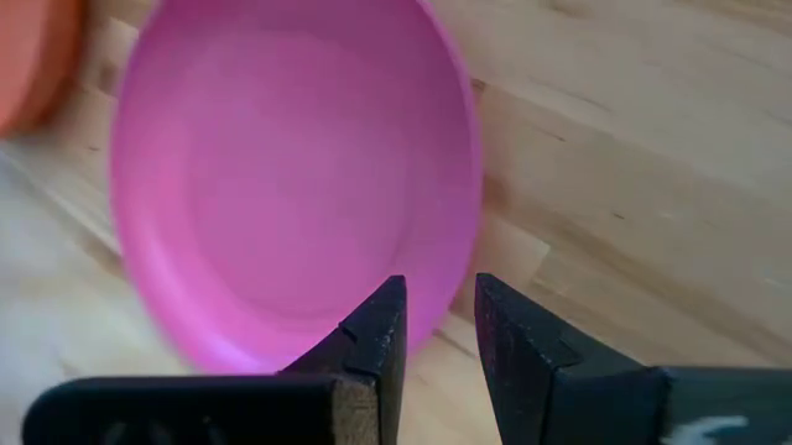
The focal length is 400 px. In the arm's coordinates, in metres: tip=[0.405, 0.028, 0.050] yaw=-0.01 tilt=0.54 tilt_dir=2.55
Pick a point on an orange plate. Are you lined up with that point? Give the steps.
Orange plate: at (40, 22)
Where the gripper would land: (494, 262)
Offset right in the image ≈ -0.241 m
Offset up in the image ≈ 0.120 m
Image right, in the arm's axes = (cos(yaw), sin(yaw)) = (cos(-0.01), sin(-0.01)) = (1.000, -0.010)
Image up, in the arm's axes = (-sin(yaw), cos(yaw)) = (0.010, 1.000)
Move = offset right * image right + offset up * image up = -0.241 * (1.000, -0.010) + 0.120 * (0.010, 1.000) = (-0.240, 0.122) m
New position = tip + move = (0.405, 0.028) + (-0.240, 0.122) = (0.165, 0.150) m
Distance to move = sqrt((-0.240)^2 + 0.122^2) = 0.269 m
Lined up (within 0.02 m)? 0.269 >= 0.02, so no
